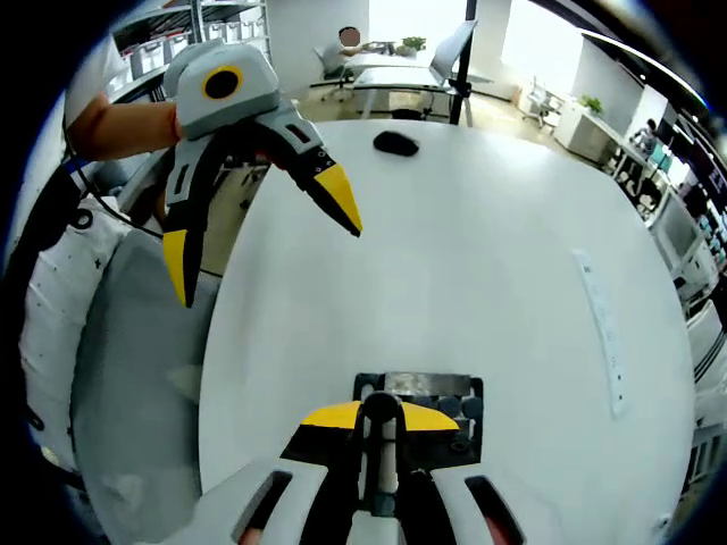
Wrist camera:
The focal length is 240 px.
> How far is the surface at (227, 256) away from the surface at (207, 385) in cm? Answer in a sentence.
Measured point to point, the surface at (227, 256) and the surface at (207, 385) are 114.9 cm apart.
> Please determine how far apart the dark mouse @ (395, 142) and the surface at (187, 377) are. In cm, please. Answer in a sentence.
The dark mouse @ (395, 142) and the surface at (187, 377) sit about 52.8 cm from each other.
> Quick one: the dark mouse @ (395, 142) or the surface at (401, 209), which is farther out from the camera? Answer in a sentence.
Looking at the surface at (401, 209) and the dark mouse @ (395, 142), the one further back is the dark mouse @ (395, 142).
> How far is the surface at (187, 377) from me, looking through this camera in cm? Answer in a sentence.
From where the picture was taken, the surface at (187, 377) is about 22.4 cm away.
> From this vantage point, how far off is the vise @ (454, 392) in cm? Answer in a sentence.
From the lens, the vise @ (454, 392) is about 18.5 cm away.
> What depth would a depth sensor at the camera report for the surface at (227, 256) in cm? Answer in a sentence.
The depth at the surface at (227, 256) is 114.6 cm.
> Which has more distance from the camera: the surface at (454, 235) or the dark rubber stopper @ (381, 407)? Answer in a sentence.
When the dark rubber stopper @ (381, 407) and the surface at (454, 235) are compared by camera distance, the farther is the surface at (454, 235).
